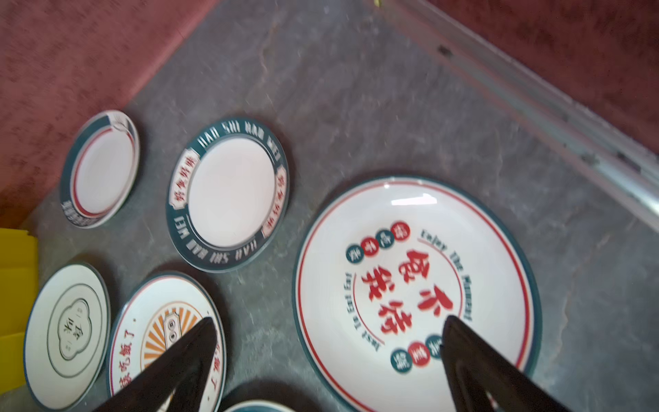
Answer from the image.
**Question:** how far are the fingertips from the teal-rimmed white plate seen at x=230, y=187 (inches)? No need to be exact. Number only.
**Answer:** 10

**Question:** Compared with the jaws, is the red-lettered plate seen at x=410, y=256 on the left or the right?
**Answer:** right

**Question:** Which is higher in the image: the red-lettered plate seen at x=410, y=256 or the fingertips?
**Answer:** the red-lettered plate seen at x=410, y=256

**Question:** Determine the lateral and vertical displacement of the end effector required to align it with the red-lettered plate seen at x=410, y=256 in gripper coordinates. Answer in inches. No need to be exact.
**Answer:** 3 right, then 2 down

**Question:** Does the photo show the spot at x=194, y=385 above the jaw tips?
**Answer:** no

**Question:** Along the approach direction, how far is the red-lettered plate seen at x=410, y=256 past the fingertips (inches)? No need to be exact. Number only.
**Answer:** 4

